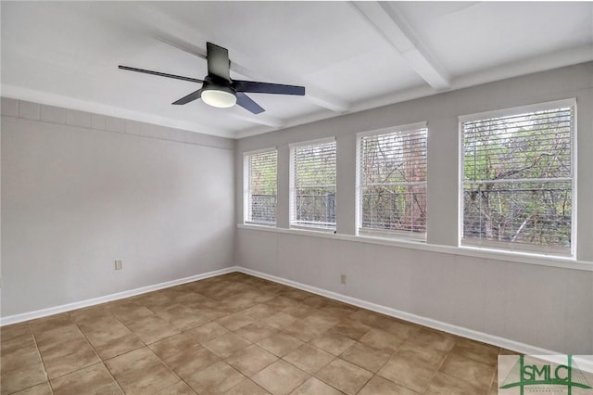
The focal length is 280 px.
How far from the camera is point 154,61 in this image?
97.9 inches

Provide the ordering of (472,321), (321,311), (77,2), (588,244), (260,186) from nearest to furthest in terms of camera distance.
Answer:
(77,2) → (588,244) → (472,321) → (321,311) → (260,186)

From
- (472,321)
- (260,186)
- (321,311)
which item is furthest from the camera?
(260,186)

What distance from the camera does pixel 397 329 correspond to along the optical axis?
9.81ft

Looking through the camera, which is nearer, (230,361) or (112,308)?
(230,361)

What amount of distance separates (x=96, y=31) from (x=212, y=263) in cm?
383

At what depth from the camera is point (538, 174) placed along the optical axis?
252cm

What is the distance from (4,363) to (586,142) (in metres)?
5.20

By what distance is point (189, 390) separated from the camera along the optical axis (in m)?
2.06

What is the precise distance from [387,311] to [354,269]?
2.06 feet

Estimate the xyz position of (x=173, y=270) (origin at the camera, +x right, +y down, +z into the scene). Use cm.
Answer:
(-197, 117, 451)

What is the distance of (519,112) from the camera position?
8.52 ft

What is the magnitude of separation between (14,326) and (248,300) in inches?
100.0

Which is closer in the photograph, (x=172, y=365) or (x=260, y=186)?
(x=172, y=365)

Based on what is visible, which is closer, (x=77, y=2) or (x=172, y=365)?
(x=77, y=2)

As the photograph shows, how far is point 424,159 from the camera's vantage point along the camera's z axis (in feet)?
10.3

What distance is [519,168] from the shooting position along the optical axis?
8.55 feet

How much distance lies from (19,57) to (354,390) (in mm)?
3861

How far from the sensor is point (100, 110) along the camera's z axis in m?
3.71

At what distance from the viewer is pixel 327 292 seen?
13.0 ft

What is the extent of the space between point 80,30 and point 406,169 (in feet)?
10.7

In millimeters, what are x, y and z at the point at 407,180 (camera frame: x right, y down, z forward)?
(1298, -201, 3287)

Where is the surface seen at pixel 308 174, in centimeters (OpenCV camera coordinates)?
(18, -35, 434)
